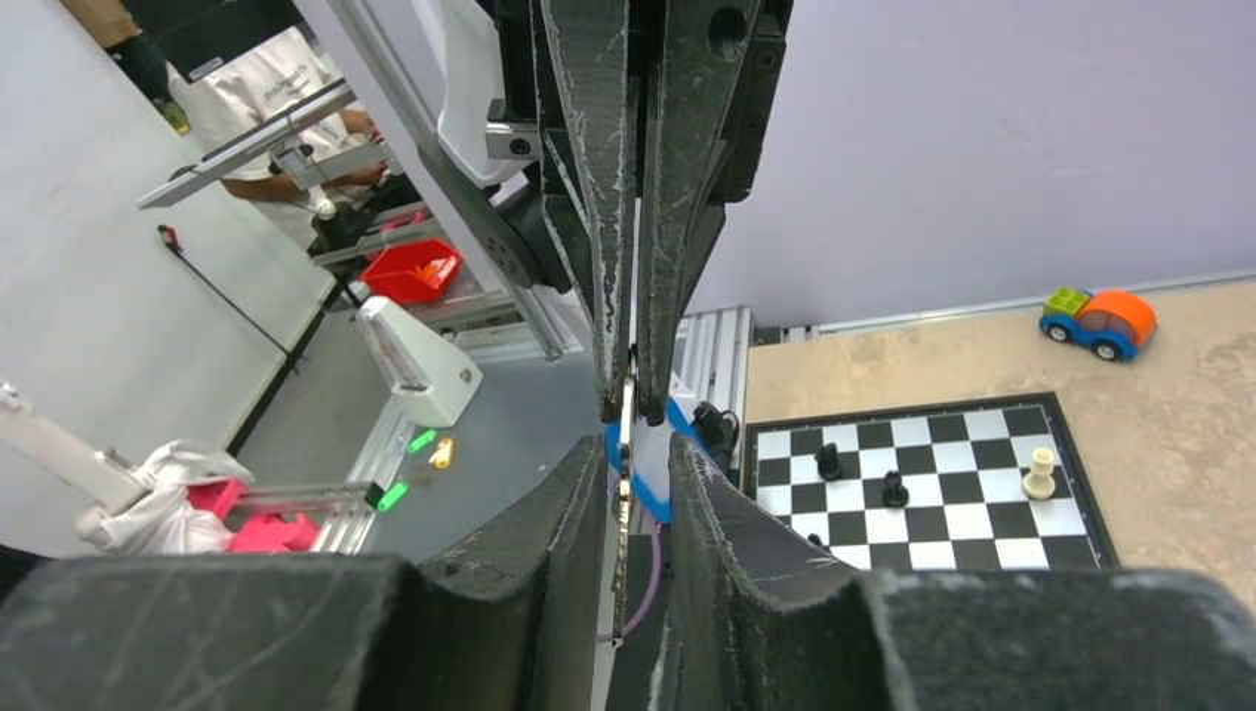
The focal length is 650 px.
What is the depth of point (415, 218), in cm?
156.9
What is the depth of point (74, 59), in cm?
216.9
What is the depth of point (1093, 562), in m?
0.527
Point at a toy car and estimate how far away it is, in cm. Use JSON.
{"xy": [1105, 322], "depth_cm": 65.7}
